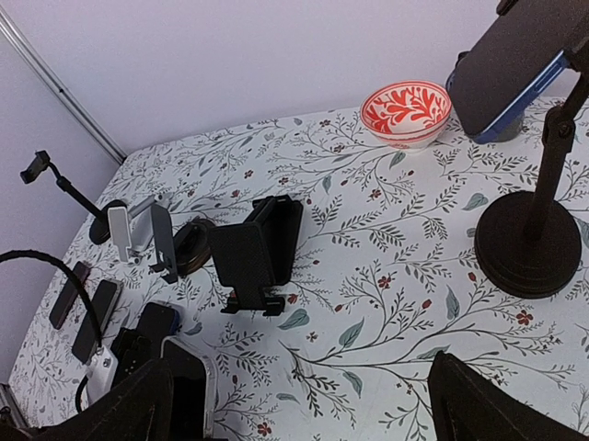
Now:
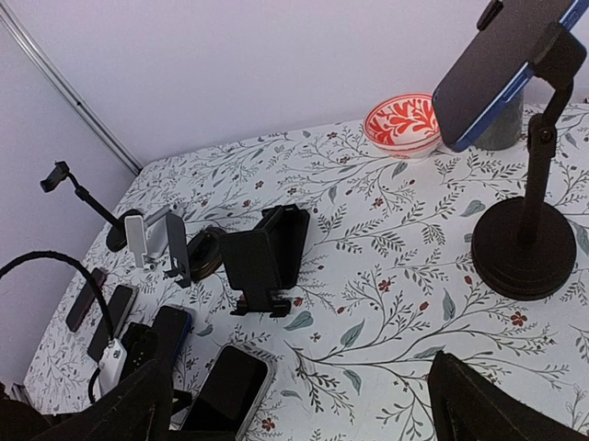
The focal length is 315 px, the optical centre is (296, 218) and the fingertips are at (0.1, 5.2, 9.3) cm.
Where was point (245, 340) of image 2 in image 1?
[236, 339]
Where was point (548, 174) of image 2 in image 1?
[561, 169]
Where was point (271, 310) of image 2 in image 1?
[265, 307]
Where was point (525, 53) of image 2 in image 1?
[558, 42]
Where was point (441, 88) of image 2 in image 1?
[456, 75]
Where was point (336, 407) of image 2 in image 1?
[336, 411]
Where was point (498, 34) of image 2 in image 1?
[522, 20]
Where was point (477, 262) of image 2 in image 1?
[481, 258]
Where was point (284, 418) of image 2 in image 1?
[281, 423]
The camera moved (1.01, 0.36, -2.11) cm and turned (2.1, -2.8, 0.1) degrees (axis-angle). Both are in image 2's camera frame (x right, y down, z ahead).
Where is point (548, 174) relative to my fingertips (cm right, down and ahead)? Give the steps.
Match in image 1: (561, 169)
Lens distortion: too large to triangulate
Depth ~ 17.6 cm
Right of the camera ~ 18.3 cm
Down from the camera ~ -3.3 cm
From the fingertips = (right, down, depth) - fingertips = (18.3, -3.3, 17.6) - (0.1, 5.2, 9.3) = (18.2, -8.5, 8.3) cm
If I closed now, would that point be between the fingertips? no
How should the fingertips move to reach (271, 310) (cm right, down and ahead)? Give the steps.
Match in image 1: (265, 307)
Lens distortion: small
Corrected for the turn = (265, 307) rotated by (-2.1, 2.8, -0.1) degrees = (280, 319)
Parallax in x = 280 - 271 = 9 px, too small to triangulate
Depth ~ 33.7 cm
Right of the camera ~ -2.7 cm
Down from the camera ~ 10.1 cm
From the fingertips = (right, down, depth) - fingertips = (-2.7, 10.1, 33.7) - (0.1, 5.2, 9.3) = (-2.8, 4.9, 24.4) cm
If I closed now, would that point be between the fingertips? no
